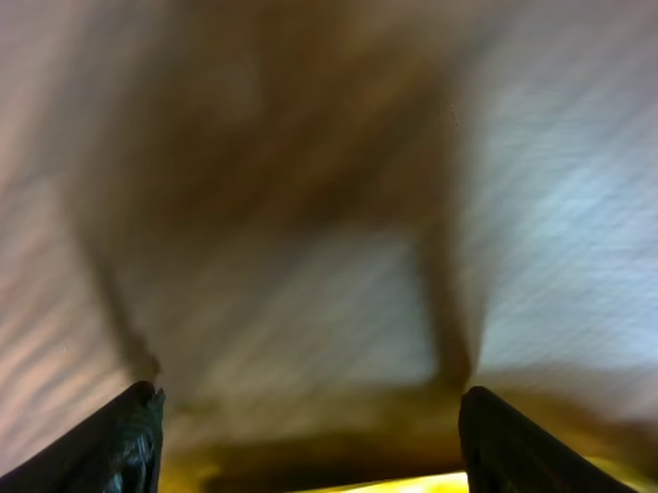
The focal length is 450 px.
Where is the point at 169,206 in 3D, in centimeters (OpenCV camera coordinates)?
(-2.7, -0.7, 7.5)

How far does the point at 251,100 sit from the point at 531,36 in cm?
4.0

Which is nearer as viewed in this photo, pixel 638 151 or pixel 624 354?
pixel 638 151

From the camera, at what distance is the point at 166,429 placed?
10.8cm

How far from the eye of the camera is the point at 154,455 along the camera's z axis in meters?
0.091

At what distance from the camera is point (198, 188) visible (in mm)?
73

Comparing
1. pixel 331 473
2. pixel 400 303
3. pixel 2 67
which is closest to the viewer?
pixel 2 67

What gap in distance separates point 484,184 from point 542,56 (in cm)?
2.0

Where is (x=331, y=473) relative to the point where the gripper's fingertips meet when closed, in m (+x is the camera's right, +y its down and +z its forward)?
(0.002, 0.026, 0.022)

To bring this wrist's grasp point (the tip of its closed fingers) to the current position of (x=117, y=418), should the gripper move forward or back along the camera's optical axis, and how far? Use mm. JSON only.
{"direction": "back", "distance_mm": 20}

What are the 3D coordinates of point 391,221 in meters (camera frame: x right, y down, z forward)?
(0.011, -0.004, 0.076)

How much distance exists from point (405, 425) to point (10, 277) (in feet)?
0.295

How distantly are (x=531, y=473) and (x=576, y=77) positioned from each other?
58mm

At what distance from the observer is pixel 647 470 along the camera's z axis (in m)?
0.116

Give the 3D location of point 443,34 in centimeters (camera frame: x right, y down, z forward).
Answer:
(1.6, -2.9, 6.0)

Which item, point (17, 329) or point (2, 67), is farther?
point (17, 329)

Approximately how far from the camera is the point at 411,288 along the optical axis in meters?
0.084

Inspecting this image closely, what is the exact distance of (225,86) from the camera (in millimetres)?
64

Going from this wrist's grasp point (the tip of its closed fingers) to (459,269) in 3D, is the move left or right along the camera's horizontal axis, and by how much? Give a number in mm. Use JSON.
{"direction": "right", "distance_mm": 25}

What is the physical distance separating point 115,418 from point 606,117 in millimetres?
92

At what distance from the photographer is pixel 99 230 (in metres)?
0.077

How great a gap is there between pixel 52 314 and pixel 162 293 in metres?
0.024

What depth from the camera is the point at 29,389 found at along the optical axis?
0.100m

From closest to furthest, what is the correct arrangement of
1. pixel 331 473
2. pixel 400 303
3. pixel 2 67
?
1. pixel 2 67
2. pixel 400 303
3. pixel 331 473

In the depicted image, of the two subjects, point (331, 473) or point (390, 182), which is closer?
point (390, 182)

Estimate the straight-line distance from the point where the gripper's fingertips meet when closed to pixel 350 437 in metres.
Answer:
0.020

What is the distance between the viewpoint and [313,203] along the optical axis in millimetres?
74
